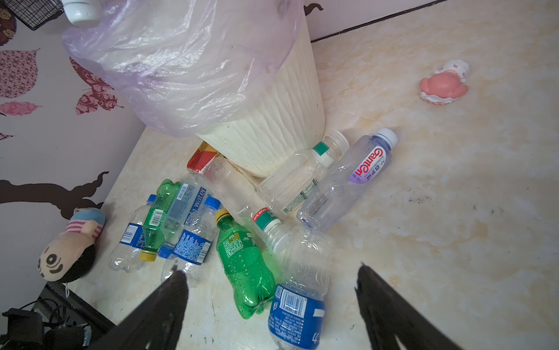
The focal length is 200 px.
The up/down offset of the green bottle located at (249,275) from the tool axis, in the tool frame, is 16.2 cm down.
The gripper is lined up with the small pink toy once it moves 25.7 cm right and 5.6 cm up.
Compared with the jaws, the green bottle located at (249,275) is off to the left.
